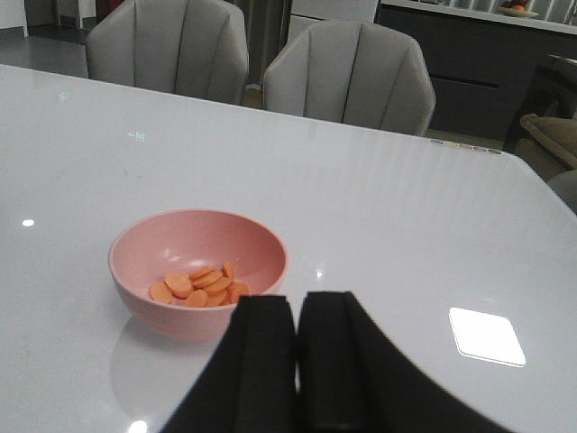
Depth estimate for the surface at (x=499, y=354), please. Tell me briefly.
The surface at (x=499, y=354) appears at a camera distance of 37.5 centimetres.
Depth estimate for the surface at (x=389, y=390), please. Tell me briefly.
The surface at (x=389, y=390) appears at a camera distance of 7.8 centimetres.
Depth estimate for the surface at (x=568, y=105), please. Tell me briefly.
The surface at (x=568, y=105) appears at a camera distance of 160.5 centimetres.
